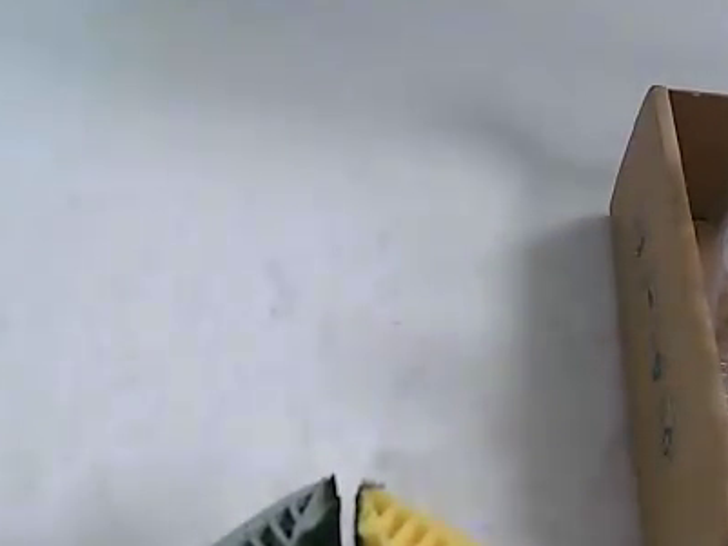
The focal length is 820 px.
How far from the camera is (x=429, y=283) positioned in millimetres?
284

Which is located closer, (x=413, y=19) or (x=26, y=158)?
(x=26, y=158)

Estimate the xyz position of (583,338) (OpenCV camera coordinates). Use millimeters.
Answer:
(74, 22, 271)

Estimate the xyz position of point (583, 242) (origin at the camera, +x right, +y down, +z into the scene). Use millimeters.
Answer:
(81, -11, 301)

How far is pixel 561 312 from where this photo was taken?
27.8 cm

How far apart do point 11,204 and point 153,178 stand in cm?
5.0

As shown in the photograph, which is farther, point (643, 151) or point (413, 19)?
point (413, 19)

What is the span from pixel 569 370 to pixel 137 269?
0.150m

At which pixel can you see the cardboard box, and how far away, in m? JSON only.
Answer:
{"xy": [676, 405], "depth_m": 0.222}

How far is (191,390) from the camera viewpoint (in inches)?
9.89

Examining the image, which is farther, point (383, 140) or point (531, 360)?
point (383, 140)

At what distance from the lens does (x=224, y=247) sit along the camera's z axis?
29.4cm

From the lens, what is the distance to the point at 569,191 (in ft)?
1.049

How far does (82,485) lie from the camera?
0.744 ft

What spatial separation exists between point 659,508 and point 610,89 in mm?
208

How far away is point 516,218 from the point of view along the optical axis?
308 millimetres

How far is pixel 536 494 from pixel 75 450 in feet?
0.436

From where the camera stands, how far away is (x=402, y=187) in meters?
0.317
